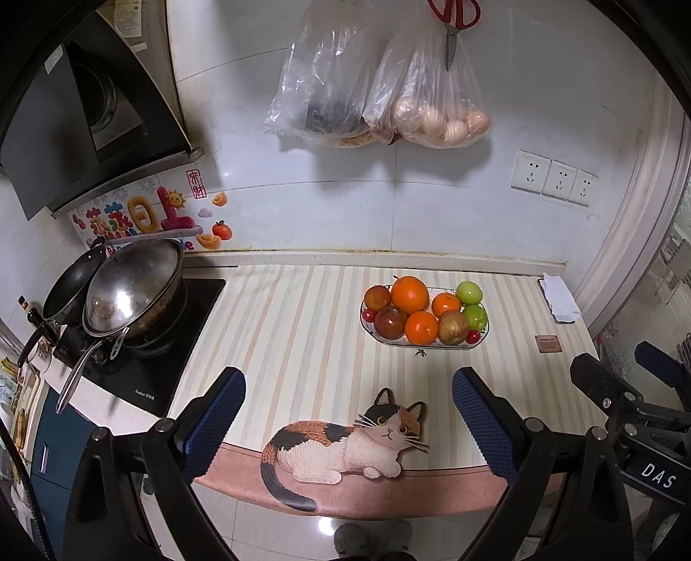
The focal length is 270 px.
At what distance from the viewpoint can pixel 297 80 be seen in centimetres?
26.9

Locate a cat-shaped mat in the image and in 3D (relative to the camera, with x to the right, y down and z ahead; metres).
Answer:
(345,449), at (-0.004, 0.253, 0.376)

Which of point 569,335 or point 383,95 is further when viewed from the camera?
point 569,335

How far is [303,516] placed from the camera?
1.014 feet

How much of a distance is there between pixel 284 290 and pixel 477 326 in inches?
17.30

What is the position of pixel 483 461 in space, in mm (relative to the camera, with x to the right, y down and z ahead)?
(226, 282, 336)

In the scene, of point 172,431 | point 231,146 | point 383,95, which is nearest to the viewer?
point 172,431

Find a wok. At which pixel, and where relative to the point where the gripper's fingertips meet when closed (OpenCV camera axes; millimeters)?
(133,294), offset (-445, -33, 288)

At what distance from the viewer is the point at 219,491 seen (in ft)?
1.04

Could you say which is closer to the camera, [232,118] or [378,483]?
[378,483]

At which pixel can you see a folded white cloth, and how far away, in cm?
[559, 298], 53.2 cm

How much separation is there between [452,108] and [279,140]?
1.078 feet

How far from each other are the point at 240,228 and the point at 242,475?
56.0 centimetres

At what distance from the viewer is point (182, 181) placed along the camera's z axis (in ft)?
1.71

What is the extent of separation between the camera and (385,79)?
282mm

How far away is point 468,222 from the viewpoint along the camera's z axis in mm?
559

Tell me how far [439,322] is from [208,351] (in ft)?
1.58

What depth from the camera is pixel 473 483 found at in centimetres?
31.0

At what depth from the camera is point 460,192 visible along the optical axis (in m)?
0.51

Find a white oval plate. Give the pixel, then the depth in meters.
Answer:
(484, 333), 0.484 meters

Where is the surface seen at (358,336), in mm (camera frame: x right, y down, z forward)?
(22, 88, 529)
